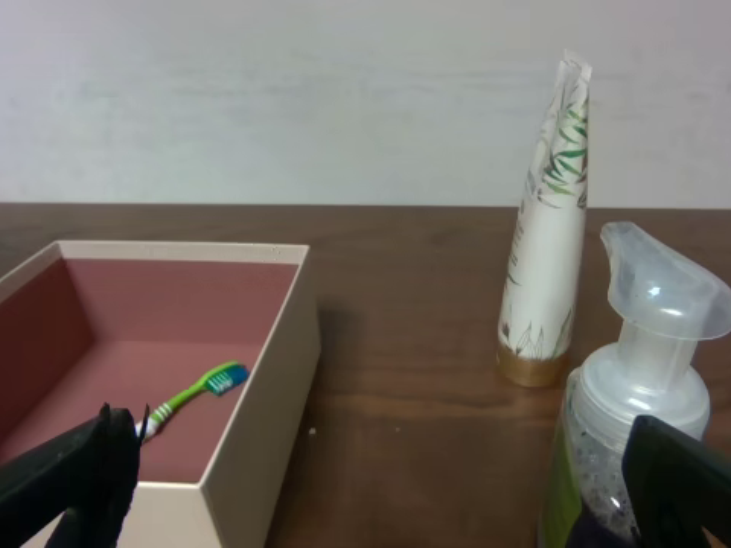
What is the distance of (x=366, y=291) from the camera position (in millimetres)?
451

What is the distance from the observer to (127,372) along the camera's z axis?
369mm

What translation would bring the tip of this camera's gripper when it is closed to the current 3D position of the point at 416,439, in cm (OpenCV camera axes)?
(2.9, 6.8, 21.2)

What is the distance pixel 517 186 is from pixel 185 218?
40.3 cm

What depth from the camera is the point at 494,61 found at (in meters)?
0.512

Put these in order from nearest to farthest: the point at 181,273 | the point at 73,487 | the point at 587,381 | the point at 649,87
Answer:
the point at 73,487 < the point at 587,381 < the point at 181,273 < the point at 649,87

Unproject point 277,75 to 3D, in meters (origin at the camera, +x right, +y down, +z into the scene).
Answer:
(-0.096, -0.220, 0.548)

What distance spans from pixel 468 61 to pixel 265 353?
408mm

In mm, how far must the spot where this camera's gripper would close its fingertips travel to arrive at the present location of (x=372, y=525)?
191

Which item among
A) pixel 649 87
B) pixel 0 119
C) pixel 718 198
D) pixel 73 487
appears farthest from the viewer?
pixel 0 119

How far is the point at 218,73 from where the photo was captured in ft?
1.824

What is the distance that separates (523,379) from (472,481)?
88 millimetres

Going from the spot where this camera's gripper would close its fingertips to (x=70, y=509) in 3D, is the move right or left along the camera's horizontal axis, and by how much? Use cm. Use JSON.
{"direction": "left", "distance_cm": 5.0}

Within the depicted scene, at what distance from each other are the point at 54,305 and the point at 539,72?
0.493 metres

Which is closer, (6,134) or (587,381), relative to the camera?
(587,381)

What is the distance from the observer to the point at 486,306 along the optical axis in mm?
424

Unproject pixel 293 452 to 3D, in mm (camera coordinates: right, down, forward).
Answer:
(-44, 109, 303)

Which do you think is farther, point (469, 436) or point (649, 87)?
point (649, 87)

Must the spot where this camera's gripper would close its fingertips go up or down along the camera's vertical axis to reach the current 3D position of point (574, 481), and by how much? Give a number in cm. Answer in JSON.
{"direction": "down", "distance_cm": 4.0}

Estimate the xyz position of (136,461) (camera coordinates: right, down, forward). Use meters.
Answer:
(-0.044, 0.037, 0.097)

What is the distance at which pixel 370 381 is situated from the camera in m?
0.353

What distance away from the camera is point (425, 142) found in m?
0.566

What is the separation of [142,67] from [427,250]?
0.384m

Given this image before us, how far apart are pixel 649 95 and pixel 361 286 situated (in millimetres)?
370

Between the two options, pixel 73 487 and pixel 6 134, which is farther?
pixel 6 134

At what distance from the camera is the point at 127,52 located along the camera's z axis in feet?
1.827

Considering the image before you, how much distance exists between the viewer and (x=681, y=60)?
490mm
